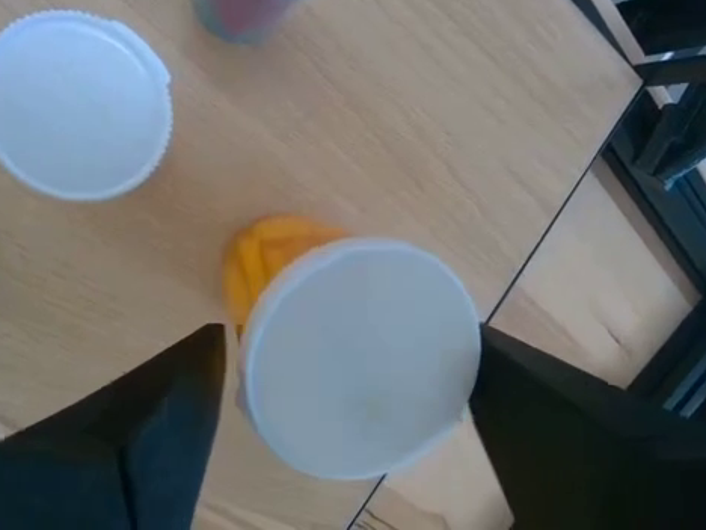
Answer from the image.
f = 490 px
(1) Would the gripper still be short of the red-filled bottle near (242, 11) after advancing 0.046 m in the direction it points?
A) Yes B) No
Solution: B
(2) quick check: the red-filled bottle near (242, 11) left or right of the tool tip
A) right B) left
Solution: B
